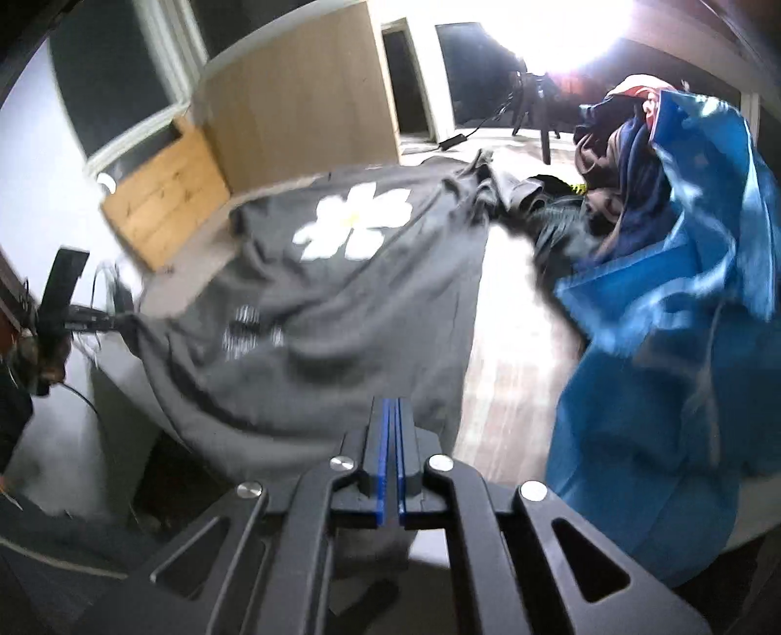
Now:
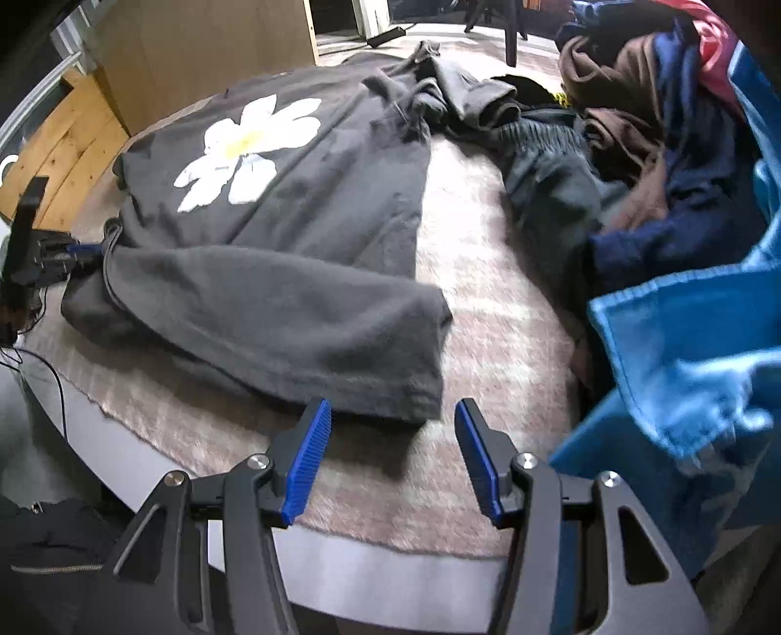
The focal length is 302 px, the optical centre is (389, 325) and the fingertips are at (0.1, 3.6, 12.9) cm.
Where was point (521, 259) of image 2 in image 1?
[545, 299]
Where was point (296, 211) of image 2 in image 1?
[400, 266]
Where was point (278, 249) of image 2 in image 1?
[390, 290]
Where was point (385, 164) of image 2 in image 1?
[459, 239]
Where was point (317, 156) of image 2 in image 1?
[413, 232]
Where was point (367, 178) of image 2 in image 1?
[447, 248]
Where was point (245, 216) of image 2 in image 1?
[359, 268]
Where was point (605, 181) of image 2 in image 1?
[593, 240]
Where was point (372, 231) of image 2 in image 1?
[451, 280]
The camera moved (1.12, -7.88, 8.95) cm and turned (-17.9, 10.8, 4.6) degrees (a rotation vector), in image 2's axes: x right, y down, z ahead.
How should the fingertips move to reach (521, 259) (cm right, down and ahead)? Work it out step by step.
In image 1: (545, 299)
Lens distortion: significant, but it mostly cancels in the depth
Corrected for the turn = (545, 299) rotated by (17.9, -10.8, -4.6) degrees = (481, 193)
Shift in y = 193 - 259 = -66 px
Pixels from centre = 193 - 325 = -132 px
Depth = (focal length × move down - pixels from centre × move ahead) / shift = (302 × (-7.88) - (-132) × 8.95) / (-66) = (-2379.76 - (-1181.4)) / (-66) = -1198.36 / (-66) = 18.2 cm
Right of the camera ≈ 8.7 cm
Down from the camera ≈ -4.4 cm
From the fingertips = (right, down, depth) - fingertips = (8.7, -4.4, 18.2) - (0.1, 3.6, 12.9) = (8.6, -8.0, 5.3) cm
Between the fingers? no
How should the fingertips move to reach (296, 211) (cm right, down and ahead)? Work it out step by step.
In image 1: (400, 266)
Lens distortion: too large to triangulate
Depth ≈ 19.9 cm
Right of the camera ≈ -6.7 cm
Down from the camera ≈ -8.2 cm
From the fingertips = (right, down, depth) - fingertips = (-6.7, -8.2, 19.9) - (0.1, 3.6, 12.9) = (-6.8, -11.8, 7.0) cm
Between the fingers? no
